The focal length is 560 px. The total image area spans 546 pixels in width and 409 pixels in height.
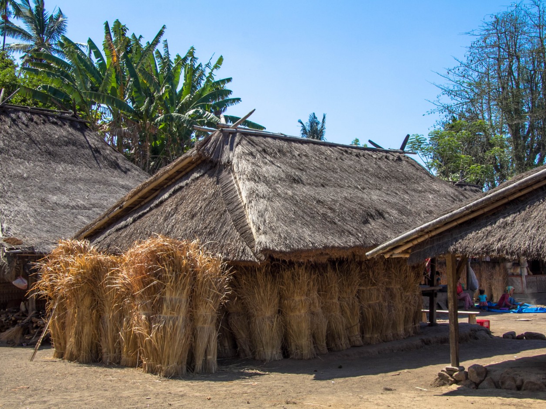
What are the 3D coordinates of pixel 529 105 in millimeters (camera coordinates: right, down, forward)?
(9655, -3725, 20968)

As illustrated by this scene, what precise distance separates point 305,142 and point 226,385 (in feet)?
20.7

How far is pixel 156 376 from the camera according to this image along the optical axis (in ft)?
22.1

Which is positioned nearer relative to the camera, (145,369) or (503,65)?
(145,369)

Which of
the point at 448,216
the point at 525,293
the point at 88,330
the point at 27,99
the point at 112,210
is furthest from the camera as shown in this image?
the point at 27,99

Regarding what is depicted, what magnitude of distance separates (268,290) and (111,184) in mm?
7515

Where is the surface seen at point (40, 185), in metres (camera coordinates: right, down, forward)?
(-5.16, -0.42, 12.46)

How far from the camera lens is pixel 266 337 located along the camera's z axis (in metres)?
7.88

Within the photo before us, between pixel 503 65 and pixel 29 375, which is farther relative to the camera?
pixel 503 65

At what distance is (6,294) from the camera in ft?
37.5

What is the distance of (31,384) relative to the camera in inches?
254

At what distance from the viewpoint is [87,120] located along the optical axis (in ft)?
68.4

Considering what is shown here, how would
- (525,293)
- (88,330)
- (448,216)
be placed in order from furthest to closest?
(525,293) > (88,330) > (448,216)

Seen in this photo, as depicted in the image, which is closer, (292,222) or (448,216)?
(448,216)

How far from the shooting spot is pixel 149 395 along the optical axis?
5.86 m

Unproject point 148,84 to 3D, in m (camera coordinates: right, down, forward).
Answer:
(-4.24, -4.07, 19.00)

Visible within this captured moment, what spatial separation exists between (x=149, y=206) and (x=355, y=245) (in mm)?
3767

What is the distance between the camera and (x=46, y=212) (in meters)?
11.6

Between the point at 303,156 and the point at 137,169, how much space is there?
632cm

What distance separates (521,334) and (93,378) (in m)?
7.87

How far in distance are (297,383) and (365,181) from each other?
539 centimetres

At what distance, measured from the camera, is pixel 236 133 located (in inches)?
381

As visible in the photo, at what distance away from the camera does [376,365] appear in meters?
7.91
